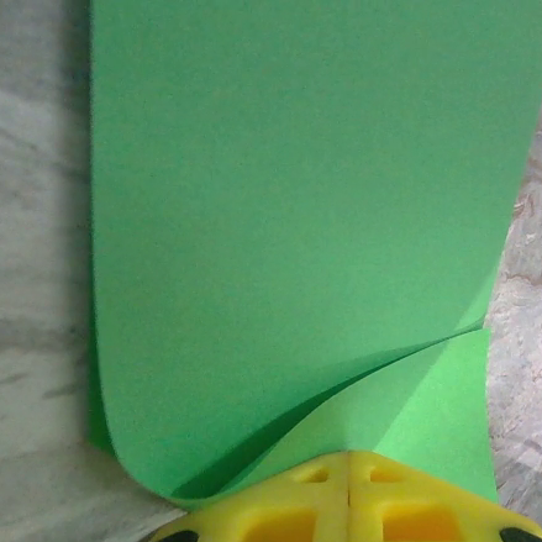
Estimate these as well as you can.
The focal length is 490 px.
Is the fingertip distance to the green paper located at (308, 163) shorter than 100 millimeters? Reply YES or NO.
YES.

